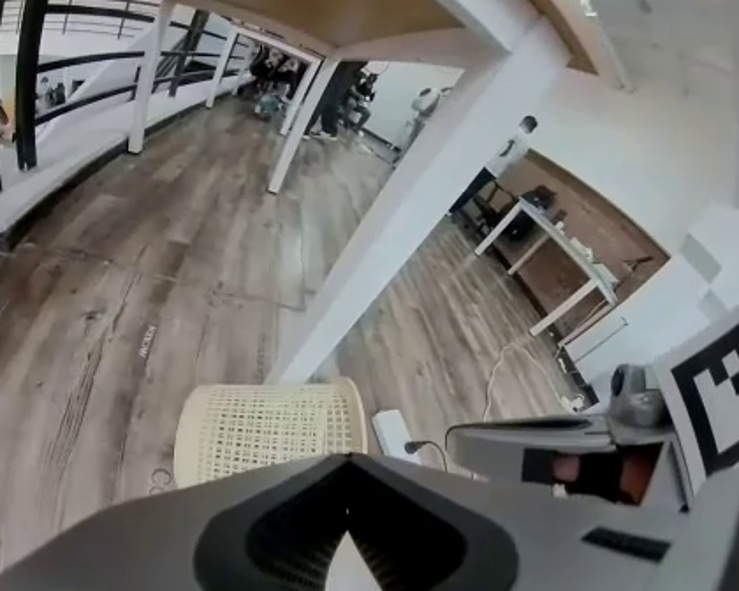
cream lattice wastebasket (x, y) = x=270, y=426
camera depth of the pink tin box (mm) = Pink tin box not found
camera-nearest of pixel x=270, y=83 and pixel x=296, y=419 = pixel x=296, y=419
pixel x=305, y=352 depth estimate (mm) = 386
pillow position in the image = Not in view
